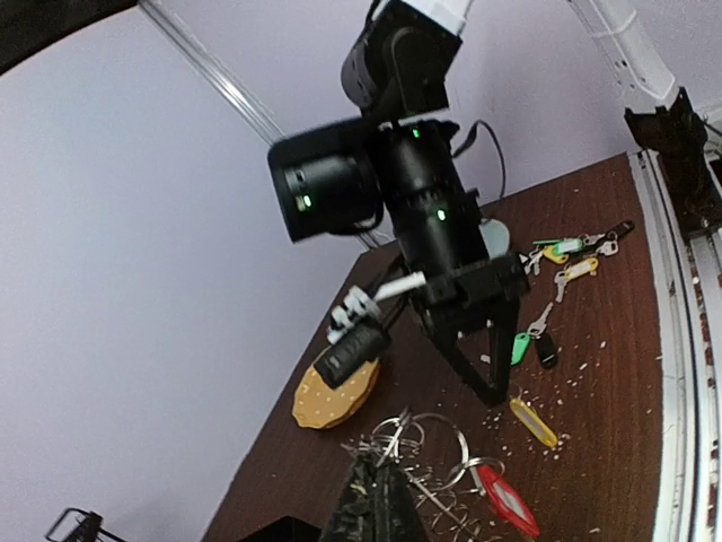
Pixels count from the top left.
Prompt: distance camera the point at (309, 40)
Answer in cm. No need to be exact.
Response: approx. 67 cm

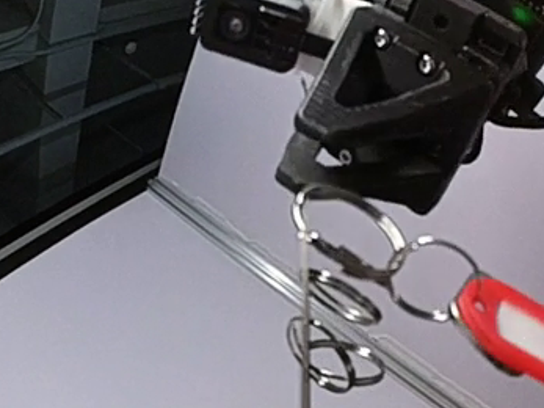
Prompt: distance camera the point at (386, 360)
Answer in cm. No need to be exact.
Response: approx. 101 cm

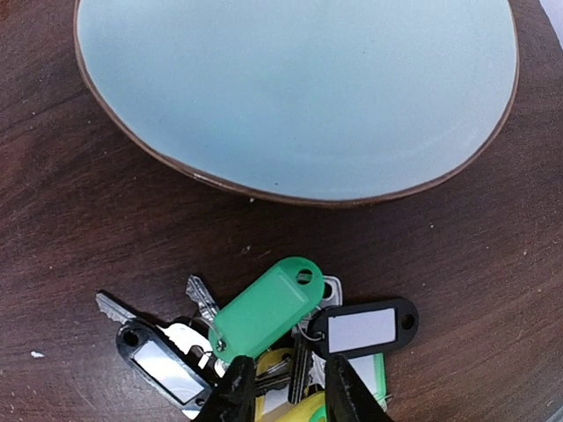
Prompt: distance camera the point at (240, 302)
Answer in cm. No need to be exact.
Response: approx. 10 cm

